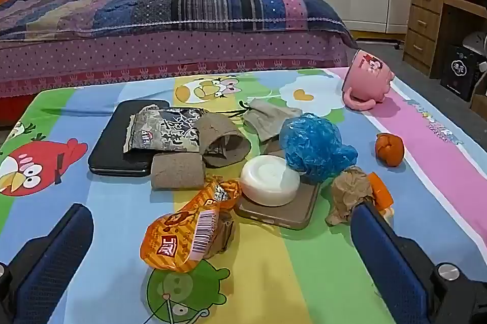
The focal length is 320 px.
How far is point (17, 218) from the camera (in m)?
0.274
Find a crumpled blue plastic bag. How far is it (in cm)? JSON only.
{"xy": [314, 144], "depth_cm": 28.4}
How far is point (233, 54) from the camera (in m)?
1.182
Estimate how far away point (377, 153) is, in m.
0.345
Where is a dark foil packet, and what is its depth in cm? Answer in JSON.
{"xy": [162, 129], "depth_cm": 36.8}
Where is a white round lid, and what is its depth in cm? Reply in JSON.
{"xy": [269, 180], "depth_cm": 29.5}
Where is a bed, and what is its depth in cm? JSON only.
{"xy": [129, 25], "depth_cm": 111.6}
